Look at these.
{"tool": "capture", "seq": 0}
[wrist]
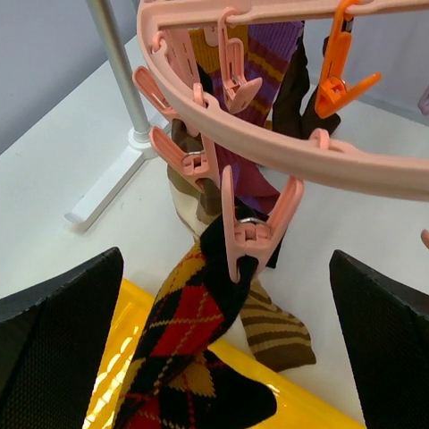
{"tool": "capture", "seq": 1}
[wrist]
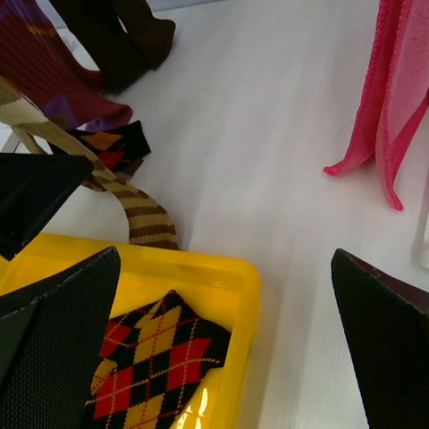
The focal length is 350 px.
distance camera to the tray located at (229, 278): 28.9 cm
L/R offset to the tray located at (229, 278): right: 0.2 cm
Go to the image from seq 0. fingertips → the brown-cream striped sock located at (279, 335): 28.3 cm
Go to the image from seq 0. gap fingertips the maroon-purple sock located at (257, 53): 25.9 cm
